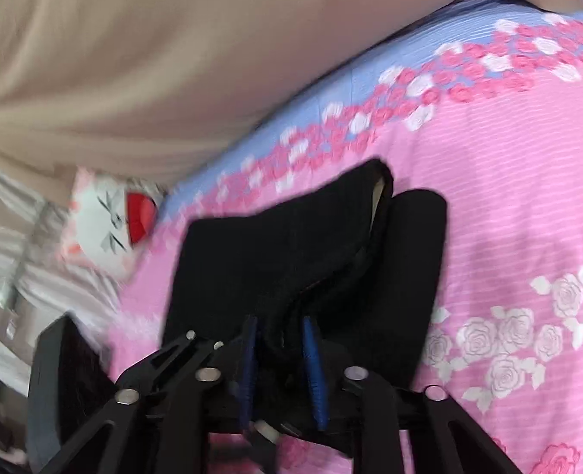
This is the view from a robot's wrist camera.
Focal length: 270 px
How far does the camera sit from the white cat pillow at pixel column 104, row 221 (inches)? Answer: Close to 27.4 inches.
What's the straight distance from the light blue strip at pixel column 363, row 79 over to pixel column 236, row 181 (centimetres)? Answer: Approximately 27.4 centimetres.
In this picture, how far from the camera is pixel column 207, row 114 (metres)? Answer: Somewhere near 0.423 metres.
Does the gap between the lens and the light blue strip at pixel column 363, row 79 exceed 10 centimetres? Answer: Yep.
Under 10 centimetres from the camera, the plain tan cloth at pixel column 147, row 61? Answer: Nope.
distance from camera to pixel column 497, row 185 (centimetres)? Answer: It's roughly 13.9 centimetres from the lens.
